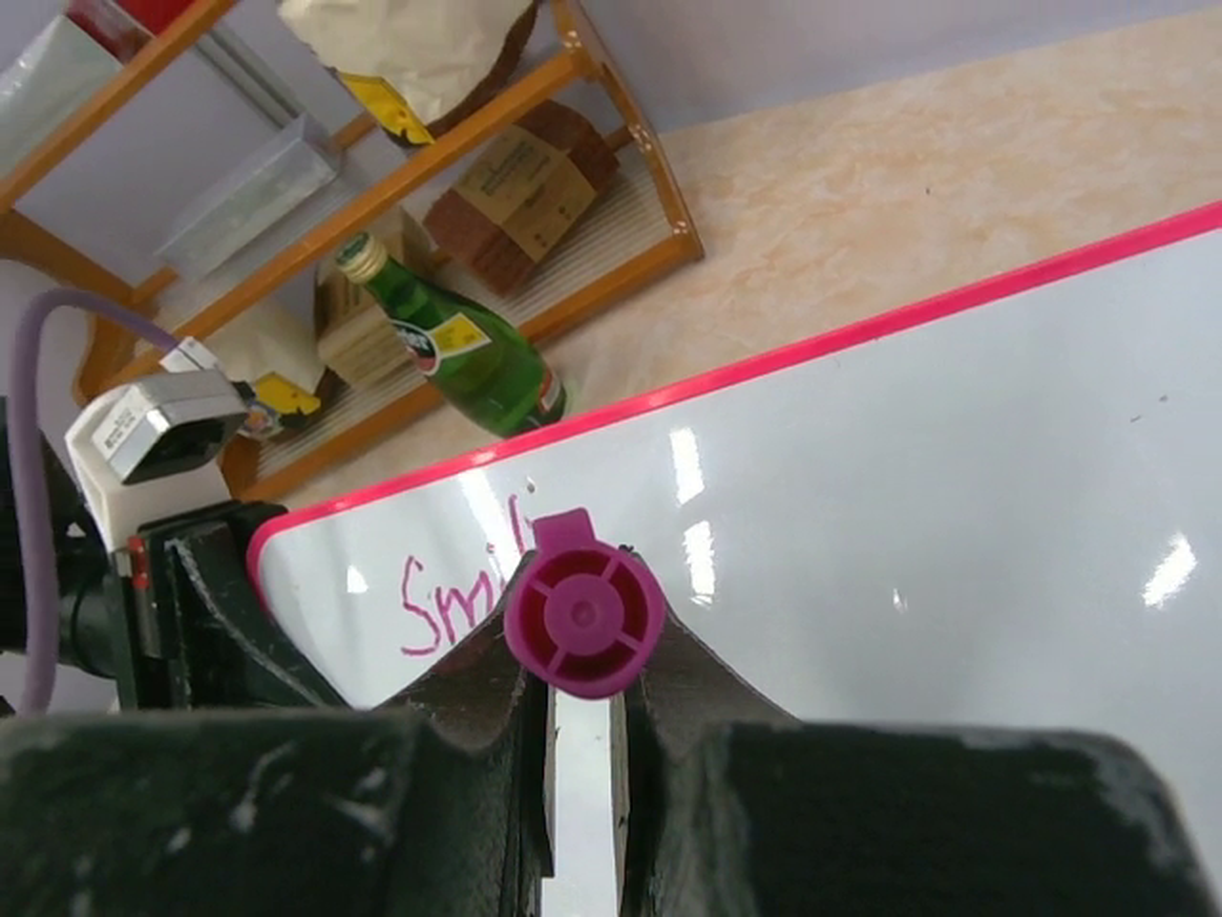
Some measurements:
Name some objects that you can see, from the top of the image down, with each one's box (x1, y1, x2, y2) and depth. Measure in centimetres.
beige bag: [279, 0, 538, 145], 46.2 cm
wooden shelf rack: [0, 0, 703, 499], 58.3 cm
brown cardboard box: [424, 101, 619, 296], 58.1 cm
clear plastic container: [157, 115, 344, 281], 56.1 cm
brown cardboard box: [315, 210, 432, 390], 62.8 cm
green glass bottle: [336, 233, 567, 437], 47.8 cm

